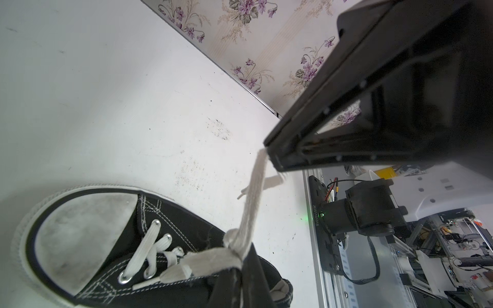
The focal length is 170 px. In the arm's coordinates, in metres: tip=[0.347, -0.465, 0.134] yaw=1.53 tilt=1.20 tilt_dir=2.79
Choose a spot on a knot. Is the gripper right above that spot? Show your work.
Knot: at (235, 241)
Spot straight below the gripper: (182, 262)
Gap right in the image ≈ -0.008 m (as if seen from straight overhead; perspective puts the point's pixel right of the landing spot)
Gap up in the image ≈ 0.003 m
Image right, in the arm's axes = (cos(yaw), sin(yaw)) = (cos(1.53), sin(1.53)) = (0.041, 0.999)
Image up, in the arm's axes = (-sin(yaw), cos(yaw)) = (-0.999, 0.041)
Move = gap right × image right + gap up × image up = -0.008 × (0.041, 0.999) + 0.003 × (-0.999, 0.041) = (-0.003, -0.008) m
Goal = tip + move = (0.347, -0.465) + (-0.003, -0.008) = (0.344, -0.473) m
Length of the move = √((-0.003)² + (-0.008)²) = 0.009 m
Lined up (within 0.02 m)? 0.009 < 0.02, so yes
